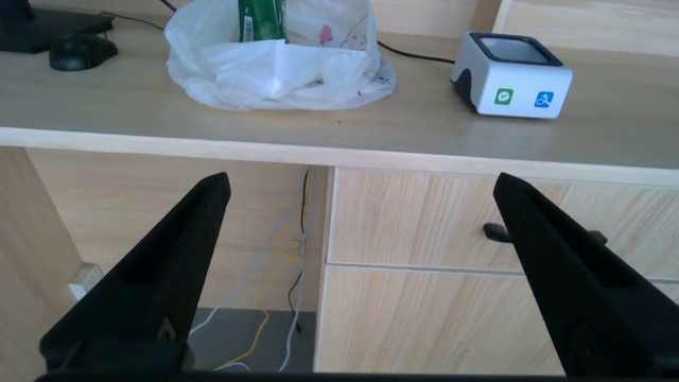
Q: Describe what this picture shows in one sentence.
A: Two black gripper fingers reach toward a light wooden counter that holds a computer mouse, a white plastic bag with a green item in it, and a small white device, with drawers and loose cables below.
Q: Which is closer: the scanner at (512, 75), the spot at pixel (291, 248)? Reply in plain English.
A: Looking at the scanner at (512, 75) and the spot at pixel (291, 248), the camera sits closer to the scanner at (512, 75).
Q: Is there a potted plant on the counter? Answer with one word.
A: No
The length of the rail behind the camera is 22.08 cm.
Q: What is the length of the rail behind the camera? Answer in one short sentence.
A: The rail behind the camera is 22.08 cm long.
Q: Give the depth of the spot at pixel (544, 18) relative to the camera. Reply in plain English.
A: The depth of the spot at pixel (544, 18) is 27 inches.
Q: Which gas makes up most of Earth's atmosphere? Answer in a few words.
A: Nitrogen gas
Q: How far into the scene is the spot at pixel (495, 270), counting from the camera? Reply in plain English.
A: From where the picture was taken, the spot at pixel (495, 270) is about 16 inches away.
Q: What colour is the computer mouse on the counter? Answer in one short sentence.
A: The computer mouse is black.
